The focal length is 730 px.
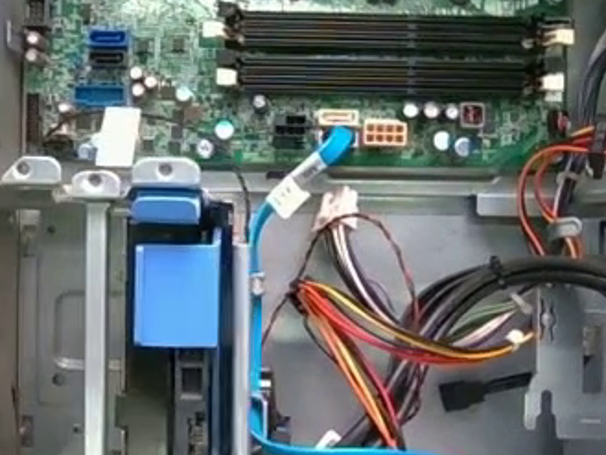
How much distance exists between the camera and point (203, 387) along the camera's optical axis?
191 millimetres

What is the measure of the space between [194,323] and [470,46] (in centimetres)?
20.5

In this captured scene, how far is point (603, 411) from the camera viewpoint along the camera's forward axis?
0.974 feet

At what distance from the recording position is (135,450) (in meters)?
0.188

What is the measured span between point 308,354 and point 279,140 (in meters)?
0.100

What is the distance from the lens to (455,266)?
0.347m

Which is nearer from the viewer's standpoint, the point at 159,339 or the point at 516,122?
the point at 159,339

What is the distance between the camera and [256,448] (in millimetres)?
235

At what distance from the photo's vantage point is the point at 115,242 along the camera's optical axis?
19.2cm

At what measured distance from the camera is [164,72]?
32.3 centimetres

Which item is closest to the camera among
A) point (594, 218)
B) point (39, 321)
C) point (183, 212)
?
point (183, 212)

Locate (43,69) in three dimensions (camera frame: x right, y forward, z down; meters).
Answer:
(-0.116, 0.317, -0.071)

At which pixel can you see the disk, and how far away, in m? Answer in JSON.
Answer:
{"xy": [190, 413], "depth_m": 0.190}

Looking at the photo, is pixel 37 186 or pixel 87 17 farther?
pixel 87 17

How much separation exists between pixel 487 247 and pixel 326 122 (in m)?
0.097

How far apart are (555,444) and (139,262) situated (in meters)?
0.253

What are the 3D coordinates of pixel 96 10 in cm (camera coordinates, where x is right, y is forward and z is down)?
(-9.3, 31.9, -9.8)

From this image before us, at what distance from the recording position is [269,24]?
32.1 centimetres
